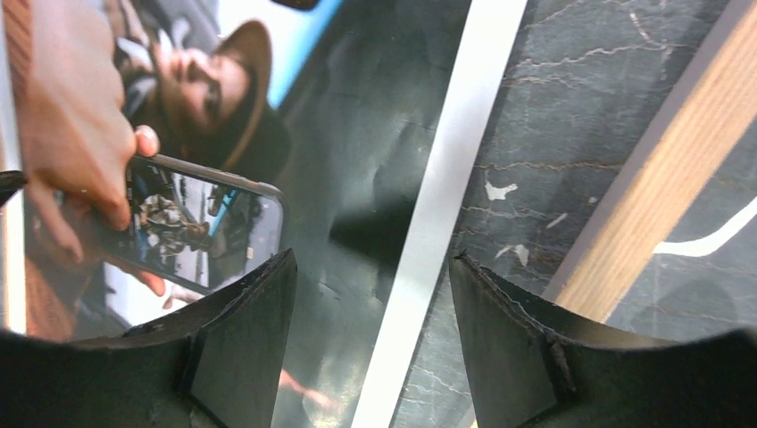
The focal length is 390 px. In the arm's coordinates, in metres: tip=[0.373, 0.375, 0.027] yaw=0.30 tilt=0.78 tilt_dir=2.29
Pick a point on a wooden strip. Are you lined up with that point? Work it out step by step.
Wooden strip: pixel (700, 124)
Going straight down, the gripper lands at: (384, 250)
Error right in the image ≈ 0.095 m
Error up in the image ≈ 0.049 m
Image right, in the arm's axes = (cos(yaw), sin(yaw)) = (cos(0.30), sin(0.30)) = (0.955, 0.296)
Image up, in the arm's axes = (-sin(yaw), cos(yaw)) = (-0.296, 0.955)
Move = error right * image right + error up * image up = 0.095 * (0.955, 0.296) + 0.049 * (-0.296, 0.955) = (0.076, 0.075) m
New position = tip + move = (0.373, 0.375) + (0.076, 0.075) = (0.449, 0.450) m
Distance to move = sqrt(0.076^2 + 0.075^2) = 0.107 m
Lined up (within 0.02 m)? 0.107 >= 0.02, so no
